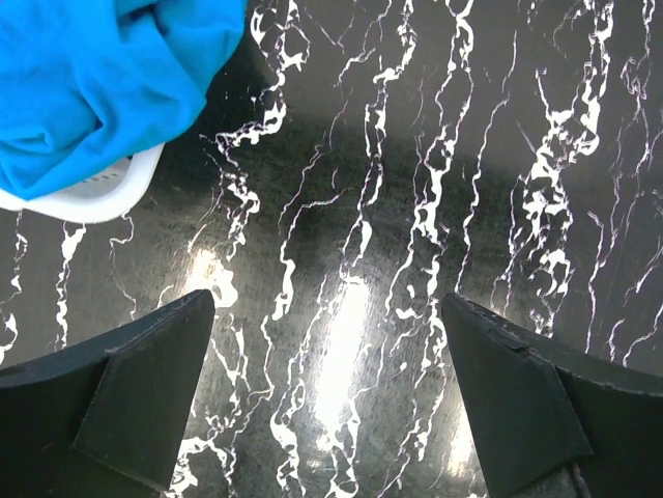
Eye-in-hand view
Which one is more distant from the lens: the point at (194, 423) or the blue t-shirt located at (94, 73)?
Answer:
point at (194, 423)
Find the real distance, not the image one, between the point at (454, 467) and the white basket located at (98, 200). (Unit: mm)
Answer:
367
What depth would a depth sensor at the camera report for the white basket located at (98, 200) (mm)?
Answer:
225
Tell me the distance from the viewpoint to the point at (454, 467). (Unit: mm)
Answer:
374
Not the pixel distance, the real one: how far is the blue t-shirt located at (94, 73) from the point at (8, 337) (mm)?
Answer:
241
